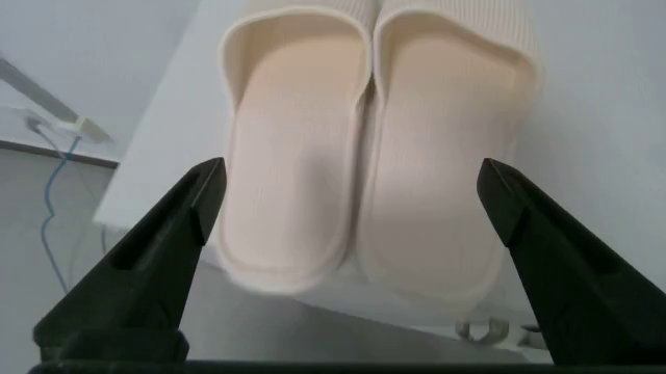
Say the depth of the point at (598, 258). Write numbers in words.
eight centimetres

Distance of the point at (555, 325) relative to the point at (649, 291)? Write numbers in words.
two centimetres

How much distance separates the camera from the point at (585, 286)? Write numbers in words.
seven centimetres

